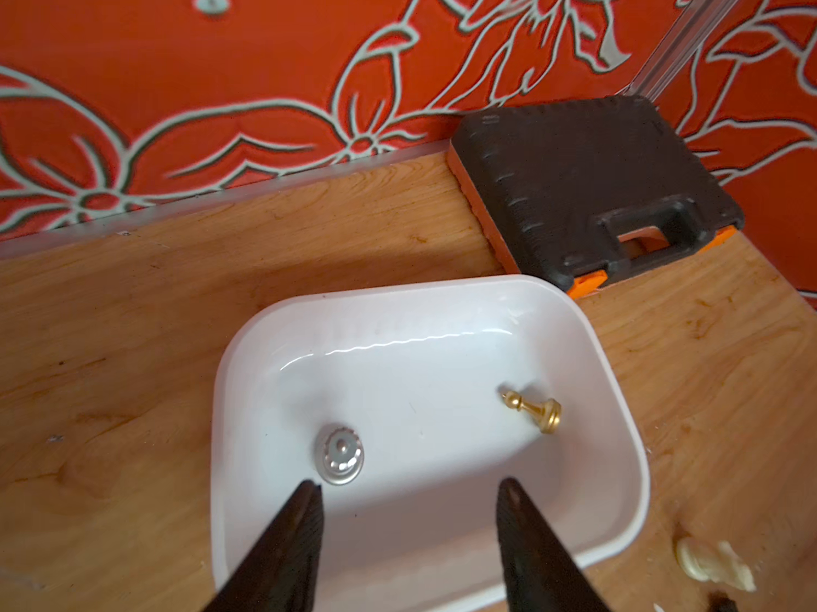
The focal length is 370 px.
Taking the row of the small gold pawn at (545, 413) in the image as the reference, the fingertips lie below it.
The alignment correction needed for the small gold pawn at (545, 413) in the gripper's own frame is 4 inches right and 4 inches down.
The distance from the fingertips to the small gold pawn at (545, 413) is 8 inches.
